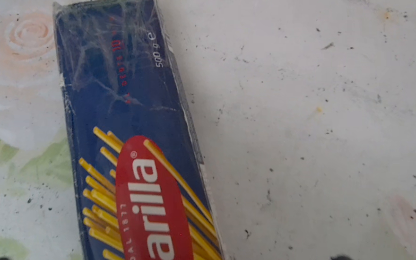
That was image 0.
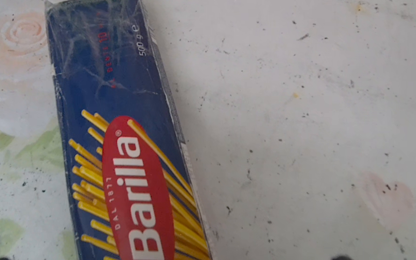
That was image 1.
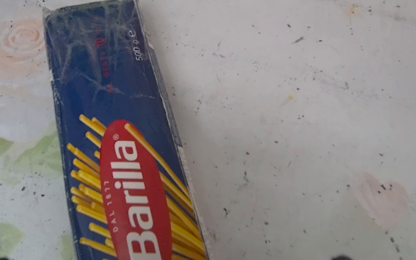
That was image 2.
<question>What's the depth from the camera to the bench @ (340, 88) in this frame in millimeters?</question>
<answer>about 260mm</answer>
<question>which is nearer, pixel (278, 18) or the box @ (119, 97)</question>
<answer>the box @ (119, 97)</answer>
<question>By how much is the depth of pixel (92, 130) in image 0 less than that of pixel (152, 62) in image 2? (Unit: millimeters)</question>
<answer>42mm</answer>
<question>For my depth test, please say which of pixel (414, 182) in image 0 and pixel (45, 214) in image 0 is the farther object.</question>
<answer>pixel (414, 182) in image 0</answer>
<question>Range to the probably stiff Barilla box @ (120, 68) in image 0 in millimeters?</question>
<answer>about 174mm</answer>
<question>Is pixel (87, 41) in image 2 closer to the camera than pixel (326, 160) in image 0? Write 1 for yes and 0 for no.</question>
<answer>1</answer>
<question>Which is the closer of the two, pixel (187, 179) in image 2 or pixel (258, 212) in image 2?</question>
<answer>pixel (187, 179) in image 2</answer>
